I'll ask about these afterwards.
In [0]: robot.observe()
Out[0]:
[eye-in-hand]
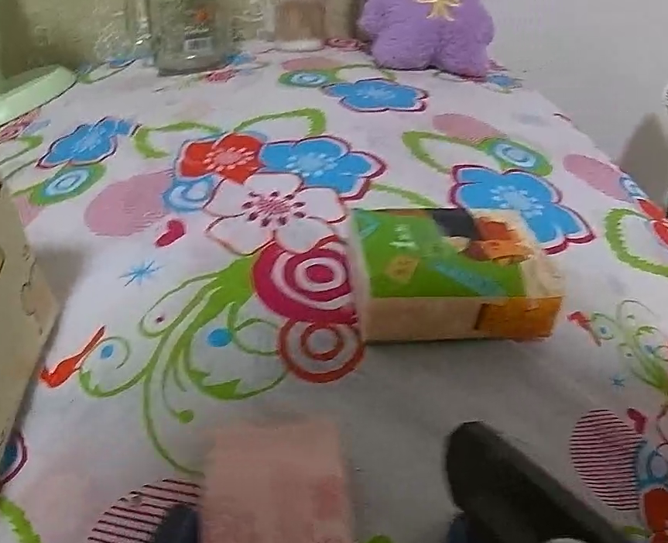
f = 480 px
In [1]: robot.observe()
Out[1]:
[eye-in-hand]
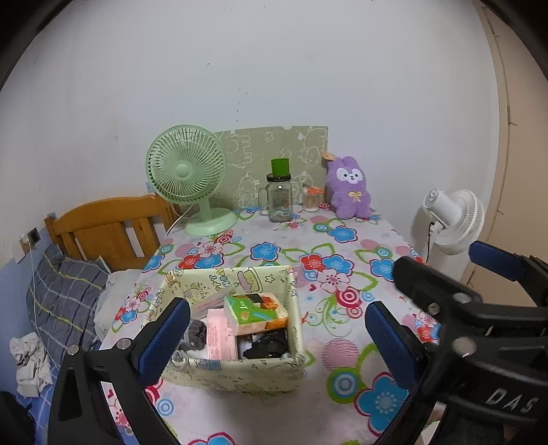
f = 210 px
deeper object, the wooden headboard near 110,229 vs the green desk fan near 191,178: The wooden headboard.
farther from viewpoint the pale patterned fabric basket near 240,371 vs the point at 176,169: The point at 176,169.
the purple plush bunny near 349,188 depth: 615 millimetres.
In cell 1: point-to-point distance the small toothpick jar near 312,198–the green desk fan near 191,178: 382 millimetres.
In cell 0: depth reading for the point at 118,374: 148 millimetres.
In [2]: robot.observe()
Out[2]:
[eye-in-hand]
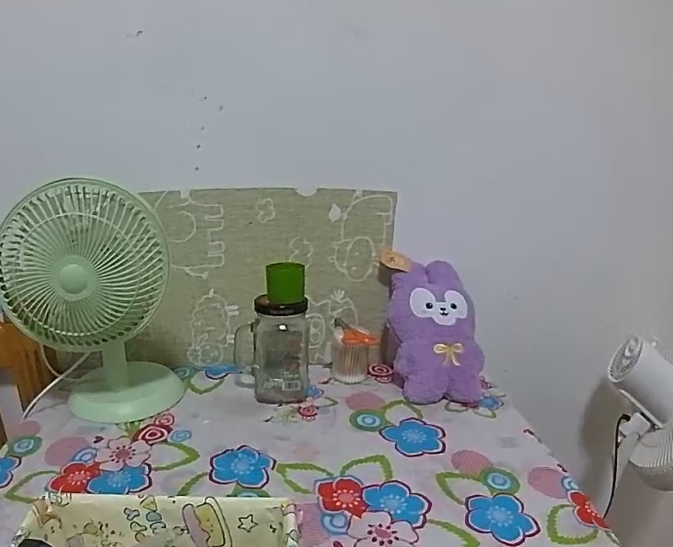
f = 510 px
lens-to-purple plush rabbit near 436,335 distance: 708 millimetres.
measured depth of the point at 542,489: 500 millimetres.
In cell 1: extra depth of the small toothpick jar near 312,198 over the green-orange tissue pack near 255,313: 424 millimetres.
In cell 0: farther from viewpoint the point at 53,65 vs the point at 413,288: The point at 53,65.
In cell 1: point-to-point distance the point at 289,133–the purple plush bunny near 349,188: 269 millimetres.
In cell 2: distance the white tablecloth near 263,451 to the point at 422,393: 250 millimetres.
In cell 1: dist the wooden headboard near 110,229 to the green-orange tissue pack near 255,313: 871 millimetres.
